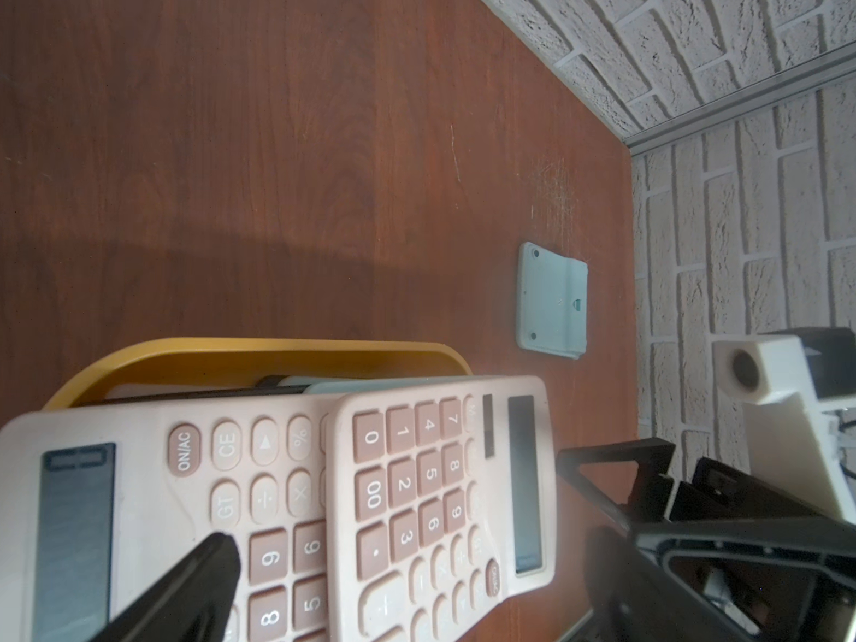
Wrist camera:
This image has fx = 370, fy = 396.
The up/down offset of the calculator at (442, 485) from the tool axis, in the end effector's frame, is 5 centimeters down.
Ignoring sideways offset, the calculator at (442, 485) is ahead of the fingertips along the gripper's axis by 6 centimeters.
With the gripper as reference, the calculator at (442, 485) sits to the right.
